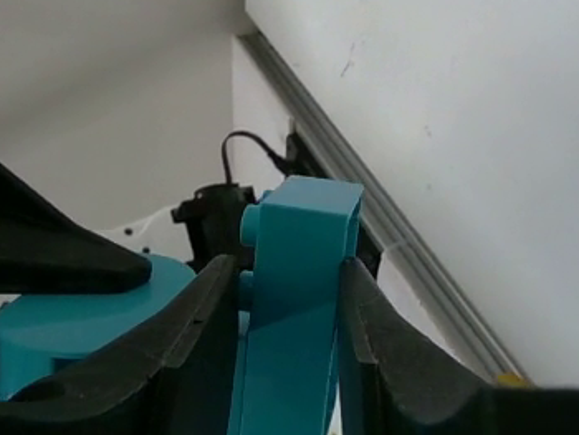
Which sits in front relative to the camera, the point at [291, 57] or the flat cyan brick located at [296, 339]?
Closer: the flat cyan brick located at [296, 339]
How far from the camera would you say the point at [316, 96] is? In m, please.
It's 0.608 m away.
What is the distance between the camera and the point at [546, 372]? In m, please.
0.373 m.
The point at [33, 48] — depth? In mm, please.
The point at [33, 48] sits about 718 mm away.
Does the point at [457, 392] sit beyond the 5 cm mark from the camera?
yes
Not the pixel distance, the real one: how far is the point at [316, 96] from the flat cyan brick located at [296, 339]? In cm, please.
~48.5 cm
